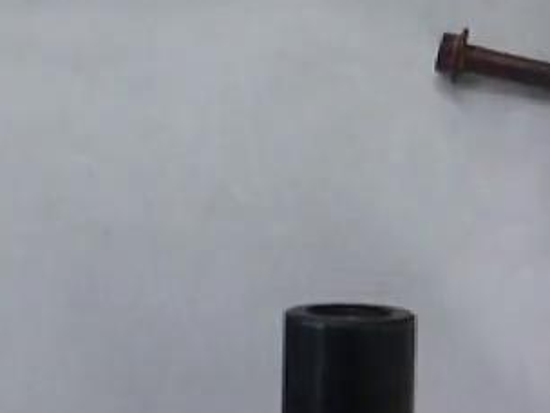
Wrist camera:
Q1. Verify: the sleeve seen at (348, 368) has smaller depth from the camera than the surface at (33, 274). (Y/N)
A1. Y

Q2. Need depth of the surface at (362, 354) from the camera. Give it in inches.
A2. 4.3 in

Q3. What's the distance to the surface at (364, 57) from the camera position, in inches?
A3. 14.1 in

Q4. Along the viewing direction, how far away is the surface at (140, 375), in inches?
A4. 13.0 in

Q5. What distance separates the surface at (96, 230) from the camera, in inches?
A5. 13.9 in

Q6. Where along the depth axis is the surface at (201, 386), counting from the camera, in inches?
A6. 12.8 in

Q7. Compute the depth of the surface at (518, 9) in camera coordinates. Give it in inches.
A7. 13.8 in

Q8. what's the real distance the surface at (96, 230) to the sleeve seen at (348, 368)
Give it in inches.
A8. 10.2 in

